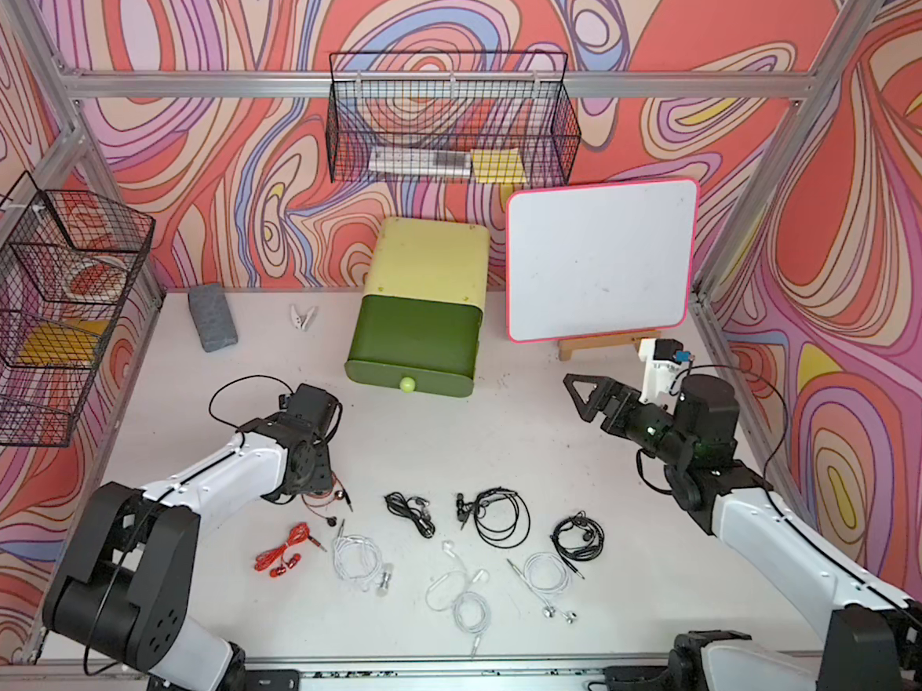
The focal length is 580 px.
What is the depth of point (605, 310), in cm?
106.2
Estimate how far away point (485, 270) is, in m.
0.964
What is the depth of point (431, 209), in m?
1.120
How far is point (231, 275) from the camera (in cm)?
123.6
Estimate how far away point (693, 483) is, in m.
0.644
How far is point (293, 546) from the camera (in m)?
0.881
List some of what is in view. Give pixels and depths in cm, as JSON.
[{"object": "green top drawer", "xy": [418, 344], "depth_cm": 94.0}, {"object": "pink framed whiteboard", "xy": [594, 260], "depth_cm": 102.7}, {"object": "yellow pink drawer cabinet", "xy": [417, 258], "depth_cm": 97.3}, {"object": "wooden whiteboard easel", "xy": [565, 347], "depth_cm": 107.6}, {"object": "white plastic clip", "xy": [297, 322], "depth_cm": 114.2}, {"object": "grey felt eraser block", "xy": [209, 304], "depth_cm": 116.6}]
